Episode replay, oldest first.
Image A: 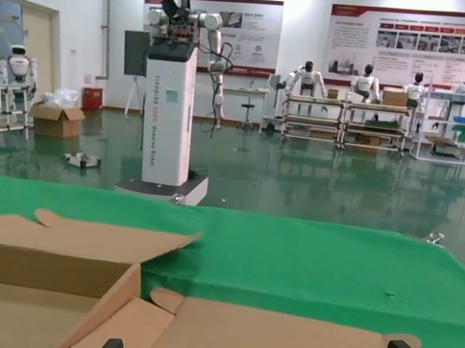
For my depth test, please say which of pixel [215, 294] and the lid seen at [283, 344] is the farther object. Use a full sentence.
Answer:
Measured from the camera, the farther of pixel [215, 294] and the lid seen at [283, 344] is pixel [215, 294].
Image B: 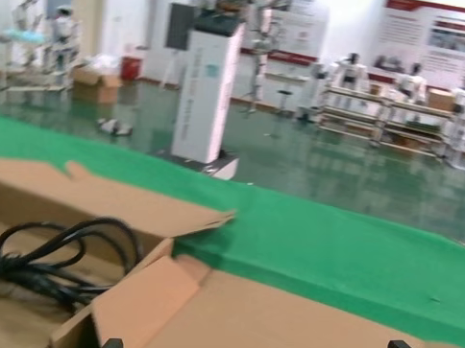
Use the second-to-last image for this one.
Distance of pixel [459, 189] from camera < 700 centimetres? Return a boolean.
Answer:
True
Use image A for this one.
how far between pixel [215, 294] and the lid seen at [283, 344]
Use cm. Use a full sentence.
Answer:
The actual distance between pixel [215, 294] and the lid seen at [283, 344] is close to 12 centimetres.
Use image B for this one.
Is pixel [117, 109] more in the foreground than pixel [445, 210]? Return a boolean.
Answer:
False
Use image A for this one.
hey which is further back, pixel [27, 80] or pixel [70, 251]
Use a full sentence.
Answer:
Of the pair pixel [27, 80] and pixel [70, 251], the one farther out is pixel [27, 80].
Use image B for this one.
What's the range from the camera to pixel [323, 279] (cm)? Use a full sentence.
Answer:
The camera is separated from pixel [323, 279] by 47 centimetres.
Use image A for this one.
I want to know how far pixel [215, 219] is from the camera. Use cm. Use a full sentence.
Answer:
In camera coordinates, pixel [215, 219] has a depth of 73 centimetres.
